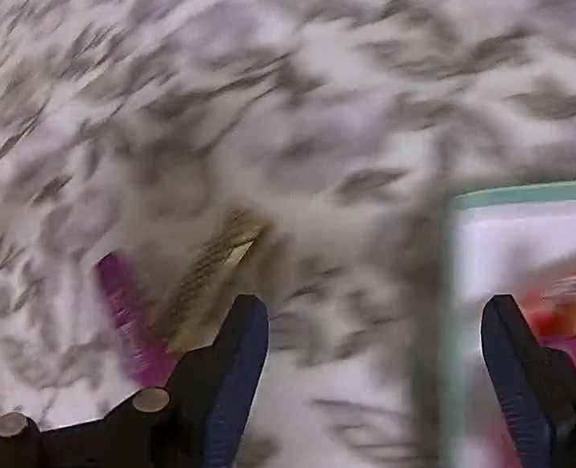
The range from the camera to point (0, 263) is 30.7 cm.
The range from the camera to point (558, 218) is 19.6 cm.
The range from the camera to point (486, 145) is 22.1 cm.
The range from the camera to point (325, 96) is 25.8 cm.
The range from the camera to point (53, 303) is 27.9 cm.
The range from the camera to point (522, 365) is 8.2 cm.
